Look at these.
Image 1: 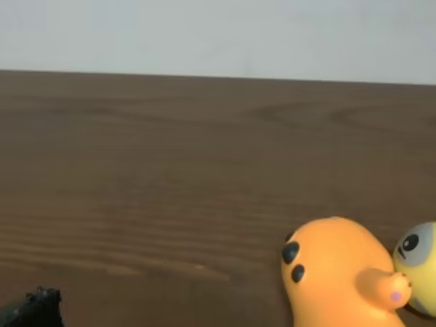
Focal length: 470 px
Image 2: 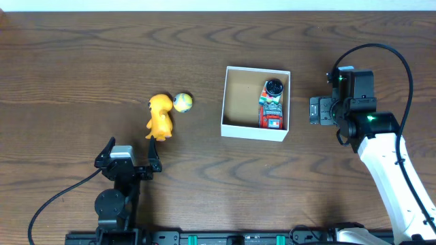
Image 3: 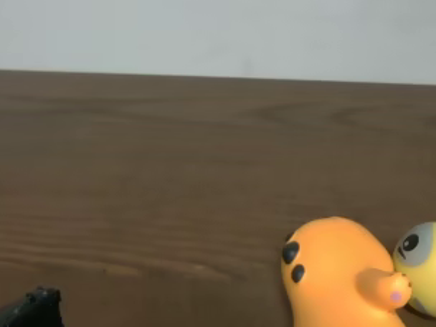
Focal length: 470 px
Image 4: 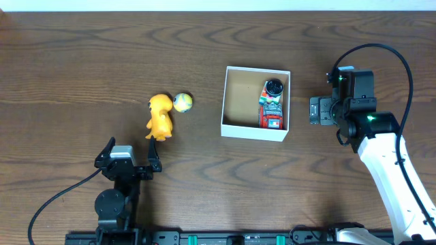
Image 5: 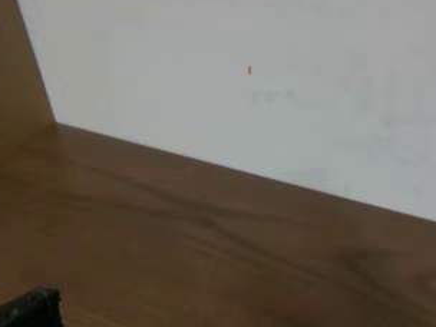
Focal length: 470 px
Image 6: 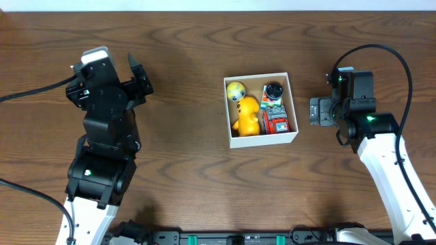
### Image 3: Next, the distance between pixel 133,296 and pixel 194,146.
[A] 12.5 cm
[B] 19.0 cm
[B]

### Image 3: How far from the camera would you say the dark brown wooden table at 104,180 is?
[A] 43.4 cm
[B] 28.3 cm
[A]

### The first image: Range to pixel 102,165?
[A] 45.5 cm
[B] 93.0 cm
[A]

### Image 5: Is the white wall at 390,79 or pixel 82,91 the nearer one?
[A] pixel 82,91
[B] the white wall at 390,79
[B]

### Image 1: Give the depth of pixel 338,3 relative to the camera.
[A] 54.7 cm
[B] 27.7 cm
[A]

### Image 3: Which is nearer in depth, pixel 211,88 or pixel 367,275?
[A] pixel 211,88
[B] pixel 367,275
[B]

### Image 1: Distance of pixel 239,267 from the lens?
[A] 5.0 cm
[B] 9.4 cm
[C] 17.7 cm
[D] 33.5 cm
[D]

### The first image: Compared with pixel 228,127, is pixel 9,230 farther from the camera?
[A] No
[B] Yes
[A]

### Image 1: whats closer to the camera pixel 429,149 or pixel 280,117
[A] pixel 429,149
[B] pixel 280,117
[A]

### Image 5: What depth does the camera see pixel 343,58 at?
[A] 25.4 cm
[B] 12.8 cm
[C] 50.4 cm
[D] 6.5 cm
[C]

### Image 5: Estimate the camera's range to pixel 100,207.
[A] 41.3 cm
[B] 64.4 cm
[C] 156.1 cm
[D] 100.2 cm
[B]

